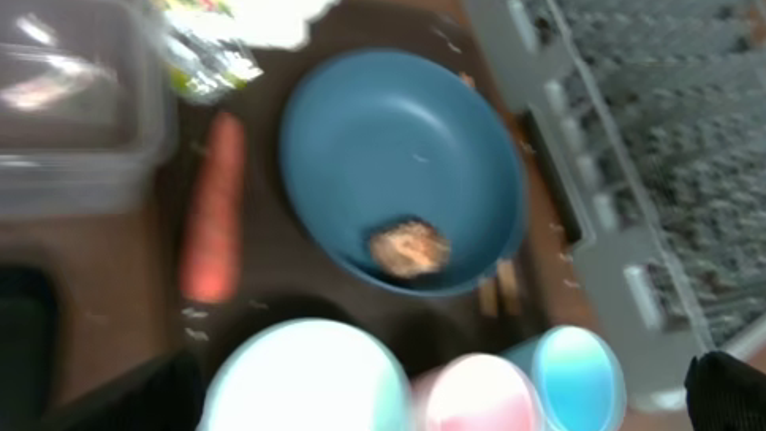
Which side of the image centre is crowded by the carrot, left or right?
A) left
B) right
A)
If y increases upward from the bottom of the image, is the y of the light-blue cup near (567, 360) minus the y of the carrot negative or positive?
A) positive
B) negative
B)
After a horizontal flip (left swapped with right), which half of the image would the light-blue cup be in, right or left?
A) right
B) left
B)
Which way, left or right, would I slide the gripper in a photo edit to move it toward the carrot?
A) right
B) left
B)
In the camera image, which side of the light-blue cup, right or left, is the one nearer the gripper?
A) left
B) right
A)
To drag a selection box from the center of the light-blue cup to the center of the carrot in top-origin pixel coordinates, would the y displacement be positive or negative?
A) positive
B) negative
B)
